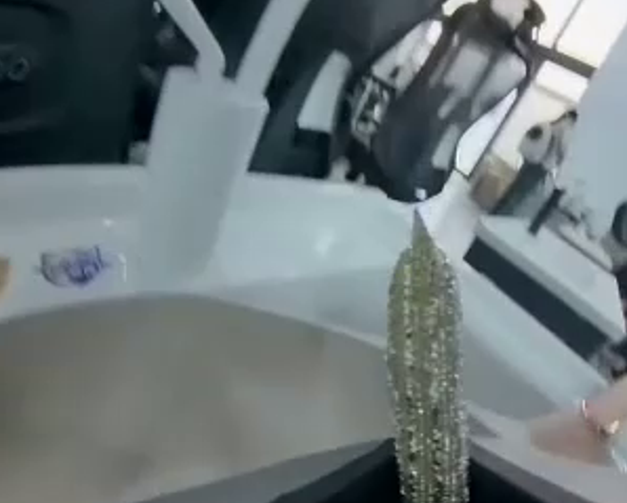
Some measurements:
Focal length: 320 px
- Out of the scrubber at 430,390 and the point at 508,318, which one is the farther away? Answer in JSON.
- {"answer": "point at 508,318"}
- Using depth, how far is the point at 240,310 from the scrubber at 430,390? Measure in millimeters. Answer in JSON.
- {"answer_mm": 146}
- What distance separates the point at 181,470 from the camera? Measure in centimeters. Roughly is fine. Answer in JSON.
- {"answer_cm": 17}
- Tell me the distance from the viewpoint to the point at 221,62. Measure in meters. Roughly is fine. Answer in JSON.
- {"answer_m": 0.16}
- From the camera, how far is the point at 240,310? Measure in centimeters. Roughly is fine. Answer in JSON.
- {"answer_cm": 20}
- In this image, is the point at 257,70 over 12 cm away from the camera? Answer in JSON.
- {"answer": true}
